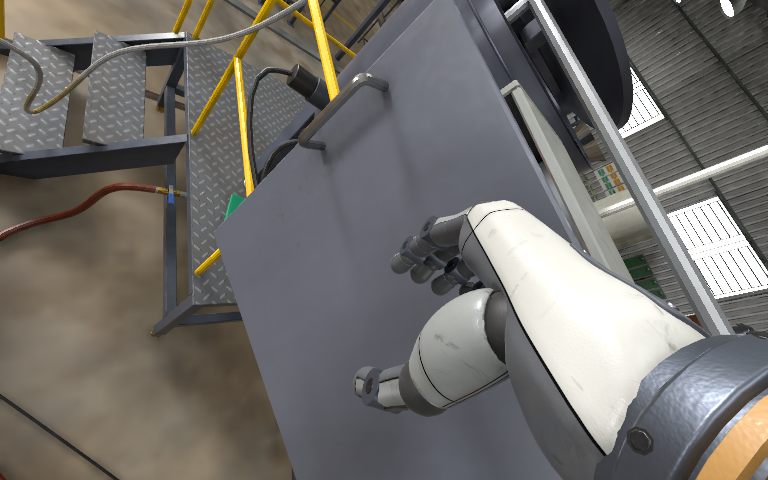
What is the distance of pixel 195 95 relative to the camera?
155.0 centimetres

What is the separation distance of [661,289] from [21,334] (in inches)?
434.09

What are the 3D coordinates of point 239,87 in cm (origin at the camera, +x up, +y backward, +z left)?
(54.8, -111.2, 51.9)

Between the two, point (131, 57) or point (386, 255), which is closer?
point (386, 255)

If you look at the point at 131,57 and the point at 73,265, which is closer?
the point at 73,265

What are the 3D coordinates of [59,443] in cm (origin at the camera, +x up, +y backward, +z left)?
(-79.5, -121.0, 126.8)

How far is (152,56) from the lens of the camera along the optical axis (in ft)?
5.695

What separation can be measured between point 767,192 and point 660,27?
5.415m

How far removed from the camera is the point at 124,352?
145.0cm

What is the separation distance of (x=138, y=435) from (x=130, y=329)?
0.472 m

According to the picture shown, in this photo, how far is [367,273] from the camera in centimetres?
40.6

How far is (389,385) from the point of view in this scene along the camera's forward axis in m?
0.135

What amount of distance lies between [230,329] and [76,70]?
65.76 inches

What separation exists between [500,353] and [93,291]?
77.44 inches

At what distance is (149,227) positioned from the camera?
68.11 inches

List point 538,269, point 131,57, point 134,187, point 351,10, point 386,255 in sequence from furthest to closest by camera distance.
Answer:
point 351,10
point 131,57
point 134,187
point 386,255
point 538,269

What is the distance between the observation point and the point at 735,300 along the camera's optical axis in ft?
24.624

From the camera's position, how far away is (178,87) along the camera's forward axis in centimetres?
192.4

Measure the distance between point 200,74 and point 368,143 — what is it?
1731mm

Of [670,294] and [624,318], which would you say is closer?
[624,318]

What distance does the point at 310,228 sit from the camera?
462mm

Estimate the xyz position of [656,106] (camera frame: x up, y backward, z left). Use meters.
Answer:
(3.842, -8.912, -7.843)

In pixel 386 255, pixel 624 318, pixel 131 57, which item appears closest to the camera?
pixel 624 318
